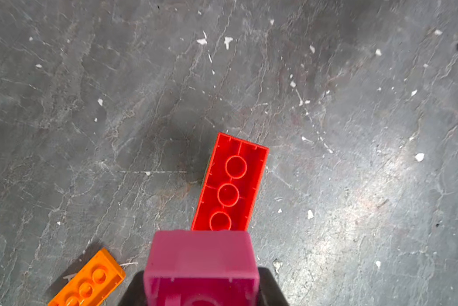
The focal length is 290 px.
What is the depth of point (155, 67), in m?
0.28
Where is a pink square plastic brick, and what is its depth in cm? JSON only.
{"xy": [201, 271], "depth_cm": 7.3}
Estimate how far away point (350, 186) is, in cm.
26.5
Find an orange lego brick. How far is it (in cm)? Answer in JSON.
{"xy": [87, 290], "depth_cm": 26.0}
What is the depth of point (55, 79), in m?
0.28
